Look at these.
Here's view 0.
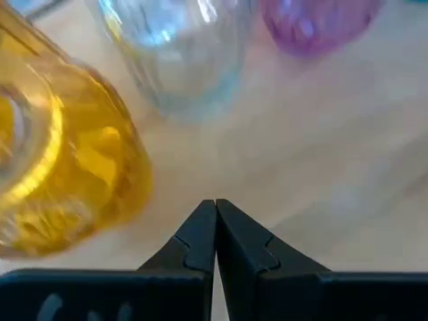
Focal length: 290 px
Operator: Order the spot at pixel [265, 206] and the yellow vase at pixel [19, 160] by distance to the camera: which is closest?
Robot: yellow vase at pixel [19, 160]
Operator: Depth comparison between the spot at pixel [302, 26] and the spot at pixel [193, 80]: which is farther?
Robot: spot at pixel [193, 80]
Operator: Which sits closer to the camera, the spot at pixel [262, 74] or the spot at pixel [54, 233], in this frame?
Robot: spot at pixel [54, 233]
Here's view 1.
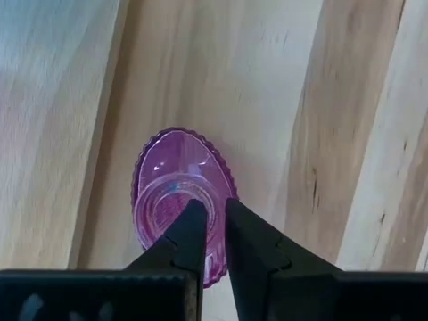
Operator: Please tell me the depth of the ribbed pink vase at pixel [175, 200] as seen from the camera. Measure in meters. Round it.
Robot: 0.12
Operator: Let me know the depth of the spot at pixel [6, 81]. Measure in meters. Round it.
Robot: 0.14
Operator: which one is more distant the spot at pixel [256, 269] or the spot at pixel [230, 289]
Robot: spot at pixel [230, 289]
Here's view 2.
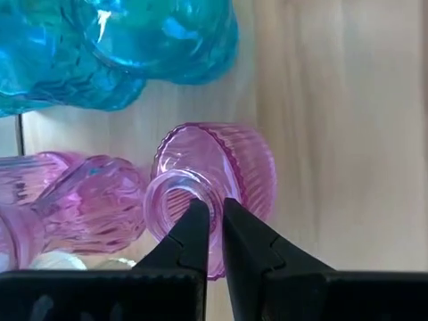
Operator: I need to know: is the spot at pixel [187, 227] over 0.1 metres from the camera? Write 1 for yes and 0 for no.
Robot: 0
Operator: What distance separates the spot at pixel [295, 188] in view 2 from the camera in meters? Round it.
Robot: 0.22
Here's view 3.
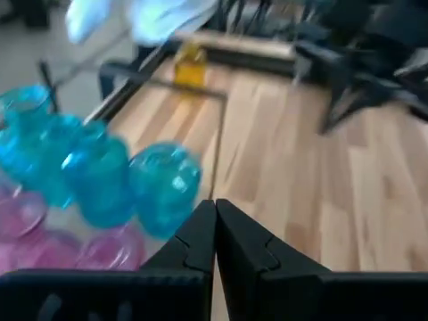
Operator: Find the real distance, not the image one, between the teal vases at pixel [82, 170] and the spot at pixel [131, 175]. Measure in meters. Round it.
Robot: 0.04
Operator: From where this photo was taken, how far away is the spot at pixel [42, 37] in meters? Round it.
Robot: 2.73
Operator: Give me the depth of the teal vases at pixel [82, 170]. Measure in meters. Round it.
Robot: 0.24
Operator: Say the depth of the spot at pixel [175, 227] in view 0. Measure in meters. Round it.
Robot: 0.16
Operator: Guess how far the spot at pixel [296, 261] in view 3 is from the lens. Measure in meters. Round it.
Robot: 0.06
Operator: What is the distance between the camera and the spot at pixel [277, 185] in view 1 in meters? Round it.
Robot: 0.18
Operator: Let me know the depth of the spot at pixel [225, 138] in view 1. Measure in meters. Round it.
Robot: 0.18
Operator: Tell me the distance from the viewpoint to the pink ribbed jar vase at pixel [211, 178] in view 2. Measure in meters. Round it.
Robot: 0.12
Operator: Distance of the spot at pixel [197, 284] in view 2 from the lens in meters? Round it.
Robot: 0.04
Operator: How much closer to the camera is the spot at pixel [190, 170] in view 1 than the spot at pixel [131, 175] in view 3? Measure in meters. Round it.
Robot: 0.13
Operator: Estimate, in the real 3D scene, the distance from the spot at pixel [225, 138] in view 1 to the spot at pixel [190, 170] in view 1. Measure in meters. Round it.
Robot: 0.06
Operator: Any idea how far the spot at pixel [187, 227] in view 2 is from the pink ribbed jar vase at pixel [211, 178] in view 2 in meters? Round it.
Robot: 0.04
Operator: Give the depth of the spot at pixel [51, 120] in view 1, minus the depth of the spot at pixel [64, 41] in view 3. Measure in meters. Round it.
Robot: -2.57
